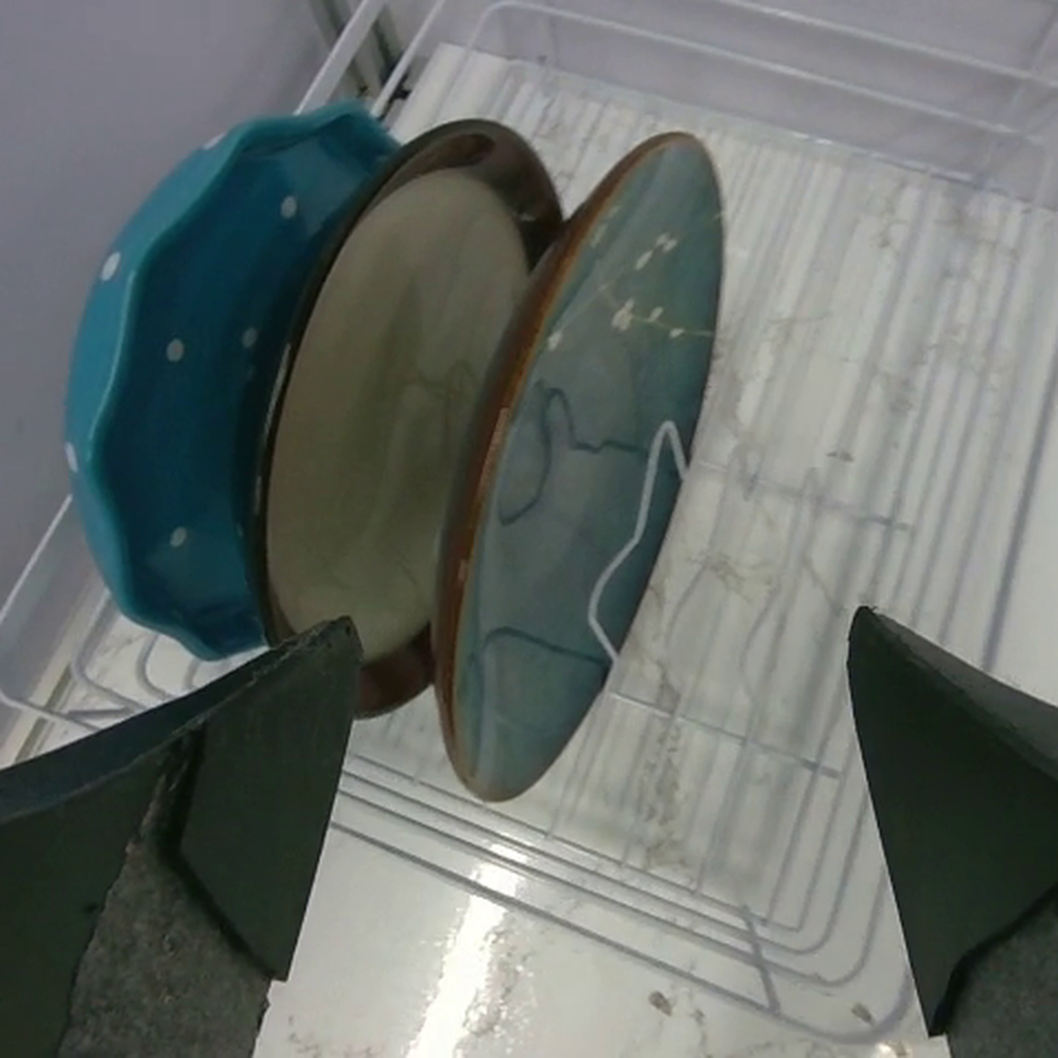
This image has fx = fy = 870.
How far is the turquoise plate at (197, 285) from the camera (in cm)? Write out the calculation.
Actual size ≈ 15.2 cm
Edge pixels: (134, 620), (269, 120)
Size in the image = √((269 - 134)² + (620 - 120)²) = 518 px
Distance from the camera = focal length · actual size / size in the image = 870 · 15.2 / 518 = 25.5 cm
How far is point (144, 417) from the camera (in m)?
0.242
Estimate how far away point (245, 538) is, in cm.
21.8
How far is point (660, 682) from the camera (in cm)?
38.1
